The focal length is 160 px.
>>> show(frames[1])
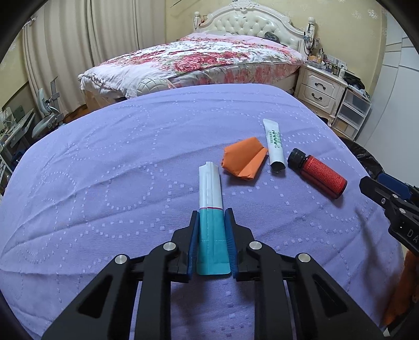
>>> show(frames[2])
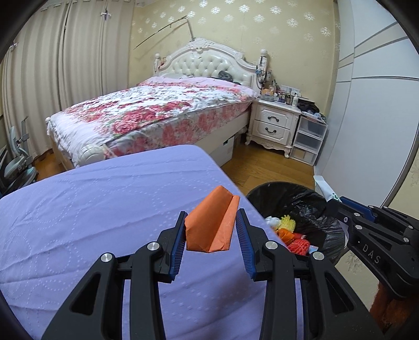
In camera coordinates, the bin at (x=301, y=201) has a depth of 400 mm.
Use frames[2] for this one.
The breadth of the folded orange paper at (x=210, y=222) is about 34 mm.
